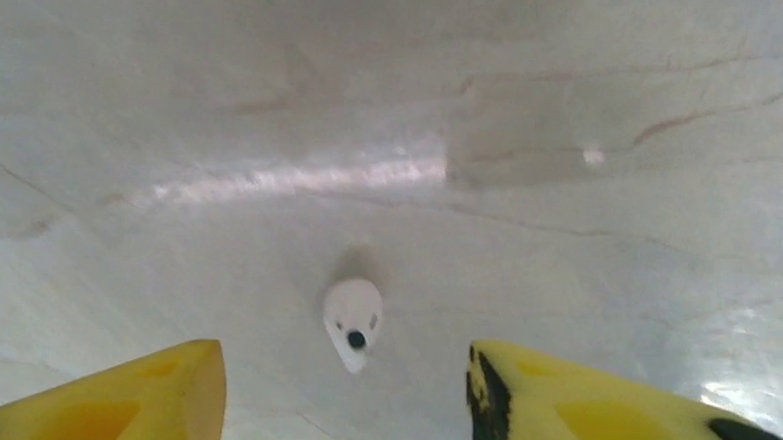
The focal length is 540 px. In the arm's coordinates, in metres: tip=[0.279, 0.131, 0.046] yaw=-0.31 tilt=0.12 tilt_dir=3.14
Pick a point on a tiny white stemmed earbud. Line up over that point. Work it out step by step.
Tiny white stemmed earbud: pixel (352, 316)
Going straight down, the gripper lands at: (360, 244)
Offset right in the picture: about 0.000 m
Offset up in the picture: about -0.015 m
Picture right, in the arm's axes = (cos(yaw), sin(yaw)) = (cos(-0.31), sin(-0.31)) = (0.952, -0.305)
Picture up, in the arm's axes = (-sin(yaw), cos(yaw)) = (0.305, 0.952)
Move = offset right * picture right + offset up * picture up = 0.000 * (0.952, -0.305) + (-0.015) * (0.305, 0.952) = (-0.005, -0.014) m
New position = tip + move = (0.279, 0.131) + (-0.005, -0.014) = (0.274, 0.117) m
Distance to move = sqrt((-0.005)^2 + (-0.014)^2) = 0.015 m
Already lined up (within 0.02 m)? 0.015 < 0.02, so yes
